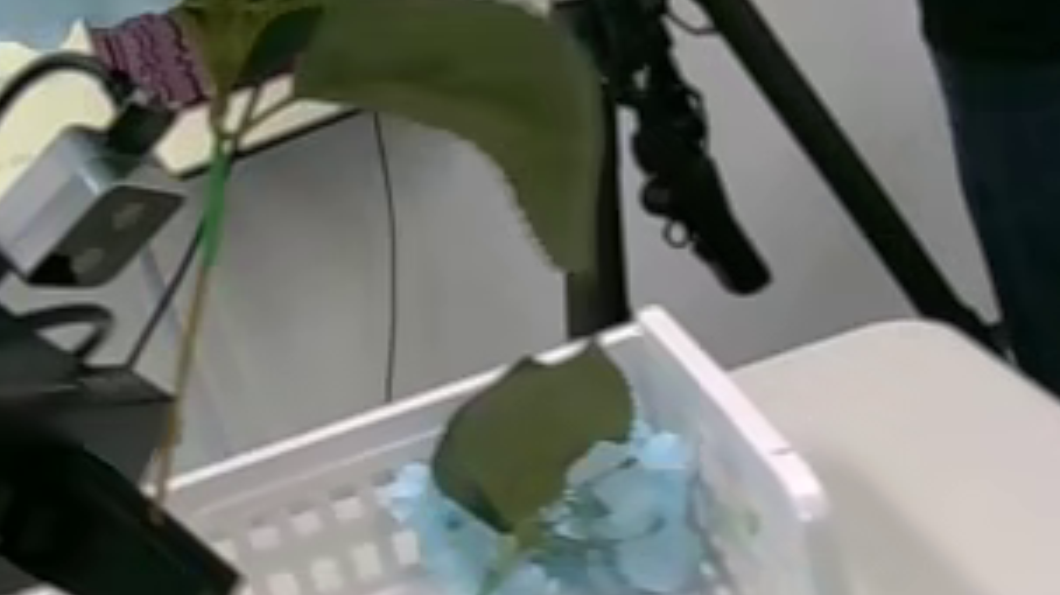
Determine the 3D coordinates of the big green leaf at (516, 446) in the camera frame, defined as x right, y down, z forward, and express them in centimeters.
[0.1, 4.5, 68.3]

